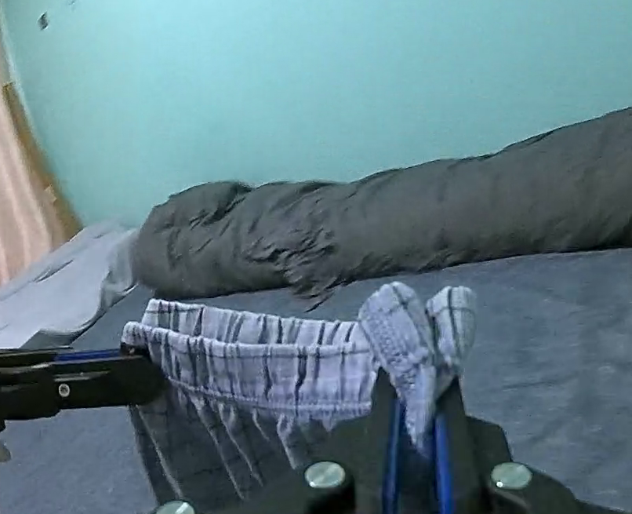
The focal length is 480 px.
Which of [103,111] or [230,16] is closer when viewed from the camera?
[230,16]

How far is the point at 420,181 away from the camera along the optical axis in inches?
42.71

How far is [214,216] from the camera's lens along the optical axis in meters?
1.392

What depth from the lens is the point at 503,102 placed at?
1108 mm

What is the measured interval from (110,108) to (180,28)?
0.489 m

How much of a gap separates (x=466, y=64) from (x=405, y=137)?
10.31 inches

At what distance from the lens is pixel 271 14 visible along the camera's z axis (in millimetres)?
1280

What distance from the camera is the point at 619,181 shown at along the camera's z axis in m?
0.748

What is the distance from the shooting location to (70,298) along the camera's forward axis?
4.924 feet

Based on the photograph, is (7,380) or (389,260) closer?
(7,380)

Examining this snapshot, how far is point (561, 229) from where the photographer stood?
32.39 inches

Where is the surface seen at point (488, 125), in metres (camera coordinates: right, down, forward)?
(0.431, -0.339, 1.152)

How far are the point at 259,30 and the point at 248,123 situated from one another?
29.5 cm

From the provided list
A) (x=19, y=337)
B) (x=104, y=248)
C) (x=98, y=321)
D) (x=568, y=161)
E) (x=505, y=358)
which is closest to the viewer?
(x=505, y=358)

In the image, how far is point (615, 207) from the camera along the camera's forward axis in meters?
0.749

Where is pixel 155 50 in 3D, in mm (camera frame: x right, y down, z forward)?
(-583, -698, 1515)

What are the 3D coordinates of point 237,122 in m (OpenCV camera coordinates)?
(-0.258, -0.422, 1.494)

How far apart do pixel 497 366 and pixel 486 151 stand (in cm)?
69.2

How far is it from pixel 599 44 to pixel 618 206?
1.560 feet

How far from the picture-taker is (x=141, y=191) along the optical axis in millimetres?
1836

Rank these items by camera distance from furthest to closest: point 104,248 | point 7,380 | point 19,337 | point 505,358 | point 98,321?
point 104,248 → point 98,321 → point 19,337 → point 505,358 → point 7,380

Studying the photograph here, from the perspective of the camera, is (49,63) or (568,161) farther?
(49,63)

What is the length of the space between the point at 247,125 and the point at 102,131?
742mm
